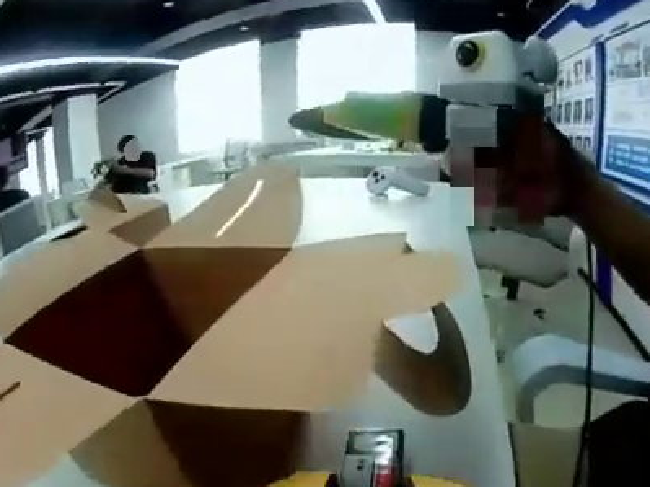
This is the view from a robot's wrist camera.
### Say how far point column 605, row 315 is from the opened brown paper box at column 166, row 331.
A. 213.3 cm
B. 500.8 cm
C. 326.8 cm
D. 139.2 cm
A. 213.3 cm

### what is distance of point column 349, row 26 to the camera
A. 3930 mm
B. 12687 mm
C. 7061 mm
A. 3930 mm

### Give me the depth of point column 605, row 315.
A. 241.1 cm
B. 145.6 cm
B. 145.6 cm

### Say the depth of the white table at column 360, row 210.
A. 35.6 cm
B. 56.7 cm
B. 56.7 cm

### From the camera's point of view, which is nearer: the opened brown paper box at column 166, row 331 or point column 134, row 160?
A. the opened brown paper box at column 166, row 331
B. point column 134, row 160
A. the opened brown paper box at column 166, row 331

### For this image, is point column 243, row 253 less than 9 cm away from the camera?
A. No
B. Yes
A. No

